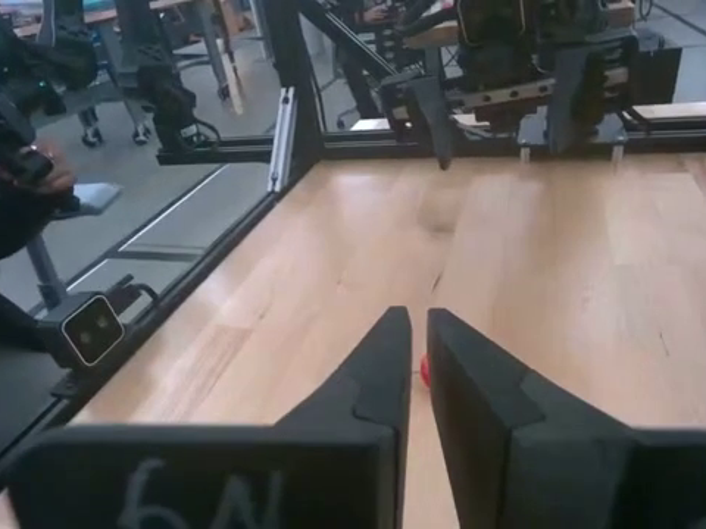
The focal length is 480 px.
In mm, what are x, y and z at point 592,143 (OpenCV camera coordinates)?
(300, -152, 583)

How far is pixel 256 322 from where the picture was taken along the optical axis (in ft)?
1.345

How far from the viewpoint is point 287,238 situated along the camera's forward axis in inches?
20.85

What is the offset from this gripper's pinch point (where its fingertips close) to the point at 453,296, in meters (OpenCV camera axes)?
(0.070, 0.008, 0.288)

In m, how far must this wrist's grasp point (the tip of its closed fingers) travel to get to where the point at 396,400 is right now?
0.045

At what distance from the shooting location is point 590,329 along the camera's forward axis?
33.6 cm

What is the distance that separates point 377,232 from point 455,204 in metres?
0.098

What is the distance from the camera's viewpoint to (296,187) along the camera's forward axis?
0.657 m

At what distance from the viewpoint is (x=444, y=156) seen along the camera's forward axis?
326mm

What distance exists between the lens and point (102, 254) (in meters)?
2.477

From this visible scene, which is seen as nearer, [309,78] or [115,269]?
[309,78]

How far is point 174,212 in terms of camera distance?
9.246 ft

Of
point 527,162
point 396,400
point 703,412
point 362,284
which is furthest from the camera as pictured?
point 527,162

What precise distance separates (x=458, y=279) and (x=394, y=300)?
0.196ft

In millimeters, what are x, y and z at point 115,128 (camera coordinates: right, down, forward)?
(-2146, -1235, 4365)

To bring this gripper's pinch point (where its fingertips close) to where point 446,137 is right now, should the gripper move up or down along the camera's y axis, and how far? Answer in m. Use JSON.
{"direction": "up", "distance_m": 0.107}

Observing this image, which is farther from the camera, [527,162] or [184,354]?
[527,162]

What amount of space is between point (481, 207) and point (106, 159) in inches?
154.79

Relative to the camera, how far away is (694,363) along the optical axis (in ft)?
0.971

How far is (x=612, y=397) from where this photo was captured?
28.6cm

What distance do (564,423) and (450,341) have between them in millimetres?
32

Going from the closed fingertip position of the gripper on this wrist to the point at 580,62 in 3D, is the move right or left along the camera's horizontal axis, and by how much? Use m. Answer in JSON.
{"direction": "right", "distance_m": 0.135}

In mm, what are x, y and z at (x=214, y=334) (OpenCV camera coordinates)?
(-116, 59, 406)

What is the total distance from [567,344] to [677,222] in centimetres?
20.9

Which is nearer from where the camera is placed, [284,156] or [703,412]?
[703,412]

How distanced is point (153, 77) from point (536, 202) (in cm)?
58.4

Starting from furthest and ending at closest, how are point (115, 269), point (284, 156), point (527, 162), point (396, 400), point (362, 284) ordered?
1. point (115, 269)
2. point (284, 156)
3. point (527, 162)
4. point (362, 284)
5. point (396, 400)
